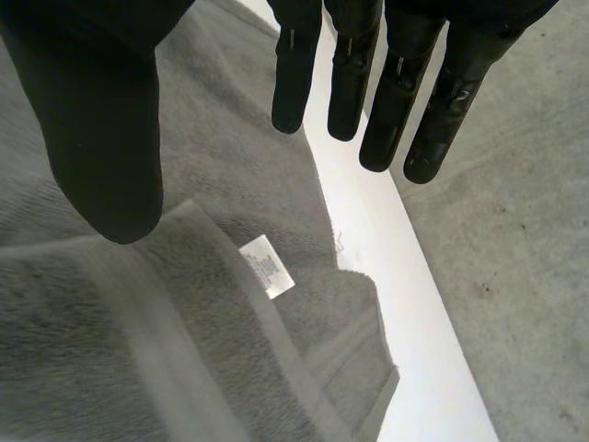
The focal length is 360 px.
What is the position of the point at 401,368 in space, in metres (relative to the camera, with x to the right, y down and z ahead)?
(0.134, 0.183, 0.437)

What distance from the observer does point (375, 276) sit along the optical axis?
48.7 cm

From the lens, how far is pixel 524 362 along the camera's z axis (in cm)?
56.5

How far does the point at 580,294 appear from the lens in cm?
52.7

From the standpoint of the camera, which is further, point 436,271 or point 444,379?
point 436,271

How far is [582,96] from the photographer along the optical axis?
21.27 inches

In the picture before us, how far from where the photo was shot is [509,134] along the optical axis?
1.963ft

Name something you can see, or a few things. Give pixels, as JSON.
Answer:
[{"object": "white label", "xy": [268, 267]}]

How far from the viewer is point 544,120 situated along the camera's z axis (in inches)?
22.38

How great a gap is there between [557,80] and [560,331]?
38.7cm

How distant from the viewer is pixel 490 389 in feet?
1.939

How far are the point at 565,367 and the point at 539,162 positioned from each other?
1.026ft

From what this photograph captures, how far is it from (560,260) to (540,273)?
0.034 metres

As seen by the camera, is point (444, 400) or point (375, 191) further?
point (375, 191)

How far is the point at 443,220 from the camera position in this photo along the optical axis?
65.9cm

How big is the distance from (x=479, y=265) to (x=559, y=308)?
124mm

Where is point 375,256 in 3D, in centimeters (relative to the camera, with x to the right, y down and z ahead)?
(12.0, 5.5, 51.7)
